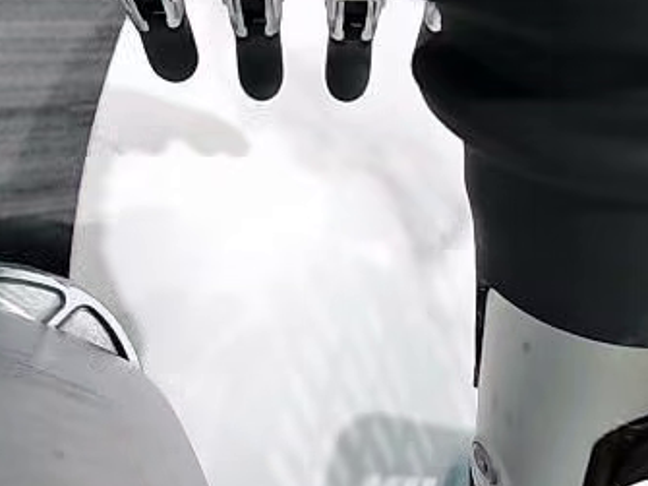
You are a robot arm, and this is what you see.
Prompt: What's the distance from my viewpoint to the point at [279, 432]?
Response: Approx. 31.1cm

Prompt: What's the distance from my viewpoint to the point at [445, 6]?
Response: Approx. 6.2cm

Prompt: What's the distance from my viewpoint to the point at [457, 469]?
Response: Approx. 34.8cm

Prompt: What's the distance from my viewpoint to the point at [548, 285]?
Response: Approx. 7.1cm

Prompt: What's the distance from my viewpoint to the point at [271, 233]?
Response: Approx. 31.4cm

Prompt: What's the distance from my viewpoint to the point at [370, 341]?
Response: Approx. 33.5cm

